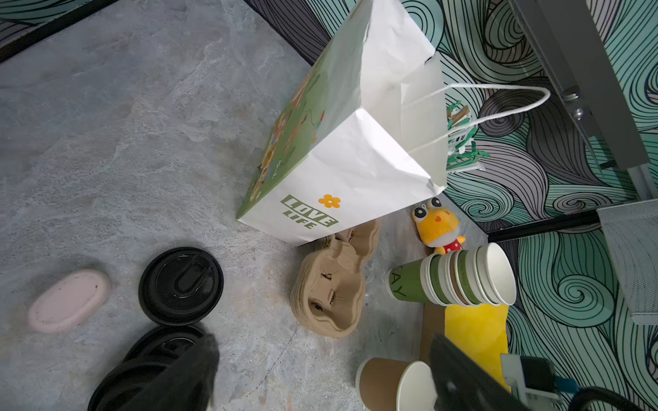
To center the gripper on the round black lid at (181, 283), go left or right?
Left
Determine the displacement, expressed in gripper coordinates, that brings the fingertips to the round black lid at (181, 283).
Left by 16.3 centimeters, down by 10.3 centimeters, forward by 14.6 centimeters
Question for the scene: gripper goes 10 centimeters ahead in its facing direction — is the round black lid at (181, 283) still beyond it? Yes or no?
Yes
